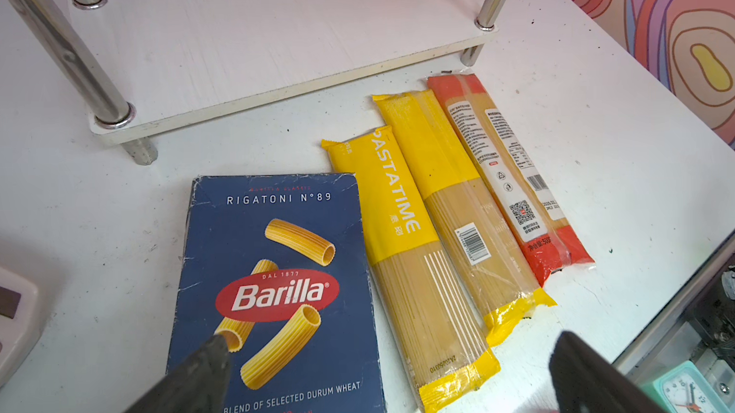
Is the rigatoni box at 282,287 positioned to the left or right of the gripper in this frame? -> The rigatoni box at 282,287? left.
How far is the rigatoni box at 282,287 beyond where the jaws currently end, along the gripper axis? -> Still 125 mm.
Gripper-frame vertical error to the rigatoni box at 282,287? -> You'd move 99 mm down.
